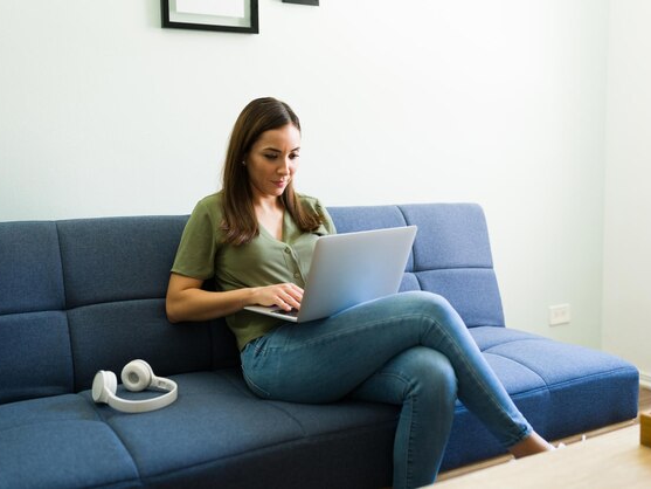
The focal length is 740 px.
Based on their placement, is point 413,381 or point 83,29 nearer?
point 413,381

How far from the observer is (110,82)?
2.31 meters

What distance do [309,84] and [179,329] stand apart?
3.53 feet

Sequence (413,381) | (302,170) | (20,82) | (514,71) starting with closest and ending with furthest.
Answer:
(413,381) < (20,82) < (302,170) < (514,71)

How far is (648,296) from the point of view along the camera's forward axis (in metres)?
3.30

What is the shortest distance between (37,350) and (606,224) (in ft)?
8.65

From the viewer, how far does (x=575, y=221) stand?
135 inches

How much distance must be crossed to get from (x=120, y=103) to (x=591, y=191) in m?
2.23

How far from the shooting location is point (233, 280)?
2048 millimetres

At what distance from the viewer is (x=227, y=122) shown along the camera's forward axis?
2525 millimetres

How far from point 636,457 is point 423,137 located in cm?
185

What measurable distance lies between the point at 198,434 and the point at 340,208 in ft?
3.45

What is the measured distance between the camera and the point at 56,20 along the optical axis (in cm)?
221

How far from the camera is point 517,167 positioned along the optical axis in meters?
3.26

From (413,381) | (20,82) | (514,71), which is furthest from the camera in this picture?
(514,71)

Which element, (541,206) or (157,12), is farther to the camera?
(541,206)

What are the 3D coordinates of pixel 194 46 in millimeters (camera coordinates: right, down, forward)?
(-434, -656, 2442)

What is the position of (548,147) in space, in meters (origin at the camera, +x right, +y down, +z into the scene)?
(1.01, -0.44, 3.33)

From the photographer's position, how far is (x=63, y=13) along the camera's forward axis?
87.5 inches

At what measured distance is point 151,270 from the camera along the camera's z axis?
210 cm

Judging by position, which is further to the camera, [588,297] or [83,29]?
[588,297]

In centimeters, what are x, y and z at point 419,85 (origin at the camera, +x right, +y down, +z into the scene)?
(37, -63, 295)

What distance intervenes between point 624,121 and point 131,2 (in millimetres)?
2249
